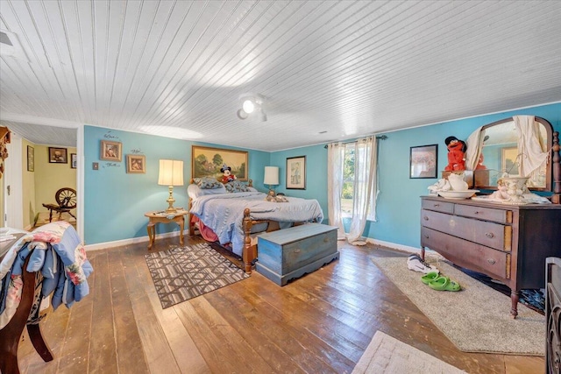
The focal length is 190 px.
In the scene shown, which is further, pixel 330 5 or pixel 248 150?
pixel 248 150

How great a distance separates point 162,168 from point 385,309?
12.7ft

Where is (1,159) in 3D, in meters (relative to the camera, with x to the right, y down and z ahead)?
(-3.30, -0.32, 2.29)

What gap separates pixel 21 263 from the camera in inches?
39.5

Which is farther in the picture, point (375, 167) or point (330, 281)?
point (375, 167)

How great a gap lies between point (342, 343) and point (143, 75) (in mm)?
2745

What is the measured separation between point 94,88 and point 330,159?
12.5ft

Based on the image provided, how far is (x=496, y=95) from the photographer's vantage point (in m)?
2.07

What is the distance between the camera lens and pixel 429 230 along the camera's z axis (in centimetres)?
262

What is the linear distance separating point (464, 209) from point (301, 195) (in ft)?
10.9

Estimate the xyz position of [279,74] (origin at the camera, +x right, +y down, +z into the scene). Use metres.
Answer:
(-0.01, -0.97, 1.69)

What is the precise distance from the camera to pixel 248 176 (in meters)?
5.38

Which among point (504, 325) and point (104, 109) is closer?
point (504, 325)

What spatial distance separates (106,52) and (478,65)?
283 cm

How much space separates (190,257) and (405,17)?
3.49 metres

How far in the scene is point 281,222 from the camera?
3.05 metres

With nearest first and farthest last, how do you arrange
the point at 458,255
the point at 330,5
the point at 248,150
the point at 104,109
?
the point at 330,5
the point at 458,255
the point at 104,109
the point at 248,150

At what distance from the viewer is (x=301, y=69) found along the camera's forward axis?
1.61 metres

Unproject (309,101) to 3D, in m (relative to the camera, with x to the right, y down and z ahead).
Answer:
(0.34, -1.00, 2.27)

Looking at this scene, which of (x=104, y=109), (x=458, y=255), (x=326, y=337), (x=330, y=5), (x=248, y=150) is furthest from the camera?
(x=248, y=150)

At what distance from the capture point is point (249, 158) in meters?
5.42

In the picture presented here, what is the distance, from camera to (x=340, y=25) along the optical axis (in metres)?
1.16

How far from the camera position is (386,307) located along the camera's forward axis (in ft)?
6.06
